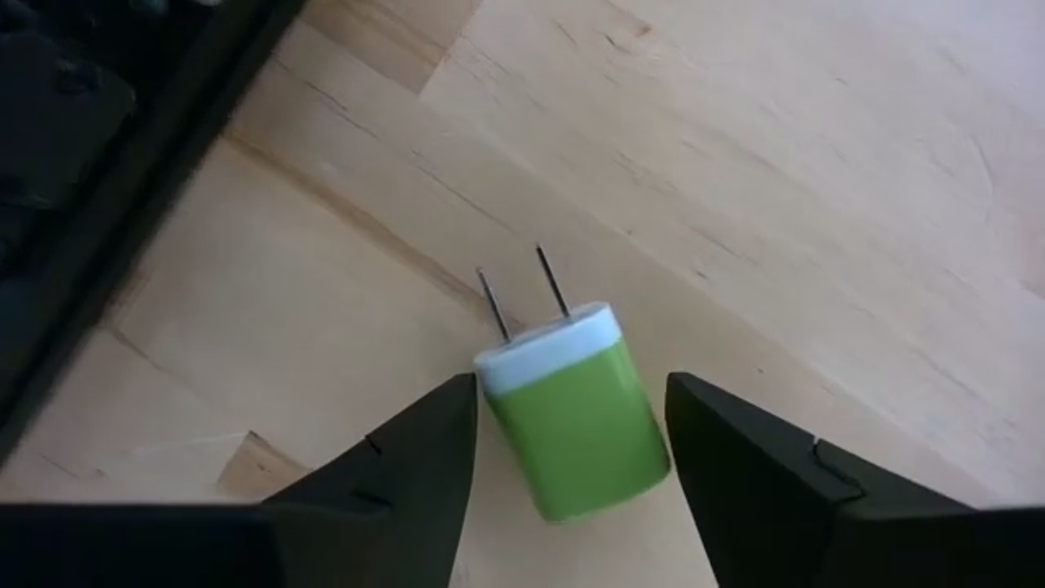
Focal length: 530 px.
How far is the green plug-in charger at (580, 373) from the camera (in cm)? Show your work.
Actual size ≈ 2.7 cm
Endpoints: (492, 408), (629, 355)
Size in the image = √((629 - 492)² + (408 - 355)²) = 147 px
Depth = focal length · actual size / size in the image = 530 · 2.7 / 147 = 9.7 cm
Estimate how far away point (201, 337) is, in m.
0.125
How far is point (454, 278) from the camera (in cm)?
12.4
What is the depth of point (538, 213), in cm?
12.3
